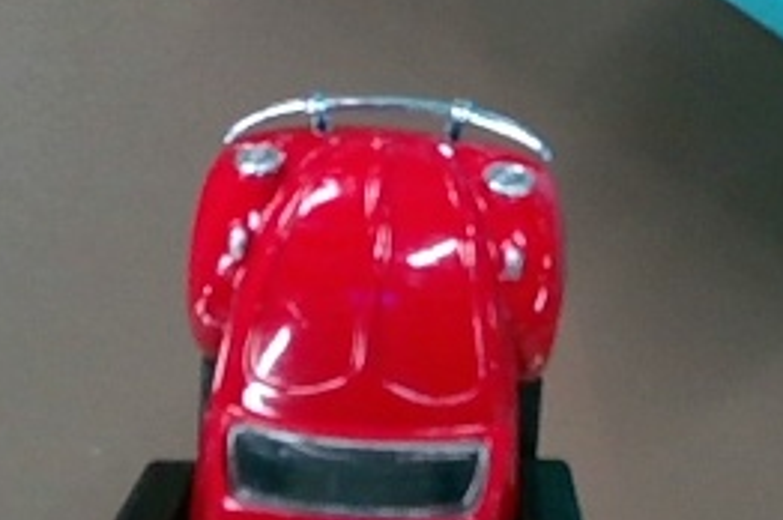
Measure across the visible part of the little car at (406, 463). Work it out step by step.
Physical size: about 3.5 cm
Edges: (199, 454), (518, 468)
Apparent size = sqrt((518 - 199)^2 + (468 - 454)^2) = 319 px
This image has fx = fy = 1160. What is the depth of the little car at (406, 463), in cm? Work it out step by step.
Distance = focal length * physical size / apparent size = 1160 * 3.5 / 319 = 12.7 cm
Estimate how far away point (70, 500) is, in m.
0.34
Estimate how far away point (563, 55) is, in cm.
33.1
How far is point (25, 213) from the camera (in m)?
0.33
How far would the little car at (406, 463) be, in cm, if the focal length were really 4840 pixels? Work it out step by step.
Distance = focal length * physical size / apparent size = 4840 * 3.5 / 319 = 53.1 cm
